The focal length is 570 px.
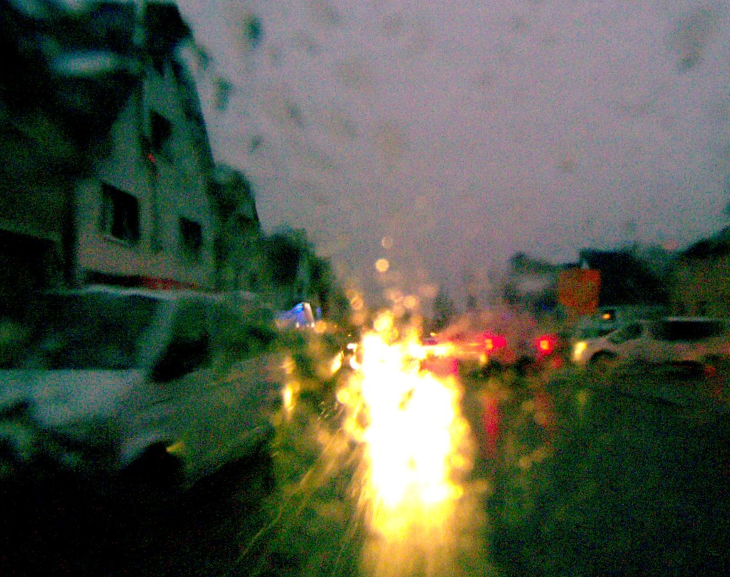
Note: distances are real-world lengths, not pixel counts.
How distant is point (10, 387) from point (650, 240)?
2232cm

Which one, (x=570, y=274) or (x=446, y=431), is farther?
(x=570, y=274)

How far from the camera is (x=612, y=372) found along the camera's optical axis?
18.4 meters

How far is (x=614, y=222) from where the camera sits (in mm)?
22011

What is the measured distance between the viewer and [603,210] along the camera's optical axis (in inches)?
875

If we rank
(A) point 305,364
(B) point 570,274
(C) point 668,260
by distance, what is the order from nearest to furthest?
(A) point 305,364
(B) point 570,274
(C) point 668,260

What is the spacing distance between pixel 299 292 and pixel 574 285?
1113 inches

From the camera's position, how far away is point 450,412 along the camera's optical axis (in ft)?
38.3

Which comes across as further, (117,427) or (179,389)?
(179,389)

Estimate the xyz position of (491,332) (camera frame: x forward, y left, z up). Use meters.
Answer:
(17.11, -3.96, -1.35)

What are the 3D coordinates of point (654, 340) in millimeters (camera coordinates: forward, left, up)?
(18197, -9954, -1749)

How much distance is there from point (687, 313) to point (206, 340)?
41.1 meters

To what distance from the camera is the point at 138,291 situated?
14.3m

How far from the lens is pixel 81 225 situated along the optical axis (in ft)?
46.0

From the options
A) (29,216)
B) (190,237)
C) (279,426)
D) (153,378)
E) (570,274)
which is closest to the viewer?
(153,378)

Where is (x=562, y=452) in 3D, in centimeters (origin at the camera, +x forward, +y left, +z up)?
(742, -275, -226)

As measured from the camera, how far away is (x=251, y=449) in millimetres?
6141

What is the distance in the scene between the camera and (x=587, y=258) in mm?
53427

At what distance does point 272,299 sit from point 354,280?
28.2 meters

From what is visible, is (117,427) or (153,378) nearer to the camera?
(117,427)

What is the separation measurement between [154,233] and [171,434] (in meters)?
13.7

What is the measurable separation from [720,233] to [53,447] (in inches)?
1719

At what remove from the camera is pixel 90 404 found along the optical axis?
12.9ft
